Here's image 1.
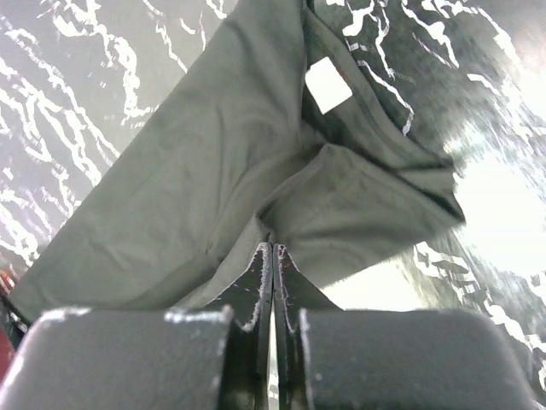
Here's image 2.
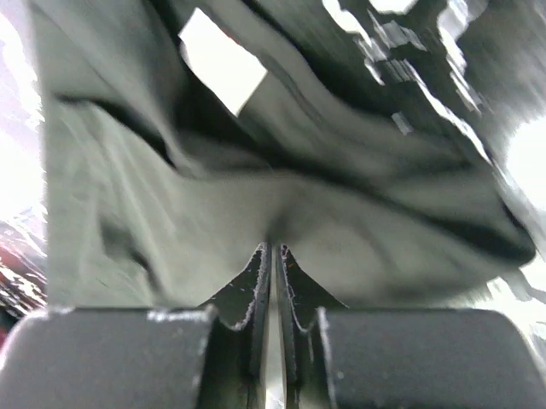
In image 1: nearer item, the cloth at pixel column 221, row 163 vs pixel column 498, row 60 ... Pixel column 498, row 60.
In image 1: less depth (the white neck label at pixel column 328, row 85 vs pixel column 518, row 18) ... Pixel column 518, row 18.
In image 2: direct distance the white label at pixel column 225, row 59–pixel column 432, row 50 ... 7.5 cm.
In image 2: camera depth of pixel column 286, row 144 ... 13.8 cm.
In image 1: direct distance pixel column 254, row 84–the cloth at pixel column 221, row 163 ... 7.4 cm.
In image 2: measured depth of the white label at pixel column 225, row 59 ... 13.0 cm.
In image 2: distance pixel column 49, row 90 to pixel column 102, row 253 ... 12.5 cm.
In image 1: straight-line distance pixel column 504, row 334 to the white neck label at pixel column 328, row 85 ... 22.7 cm.
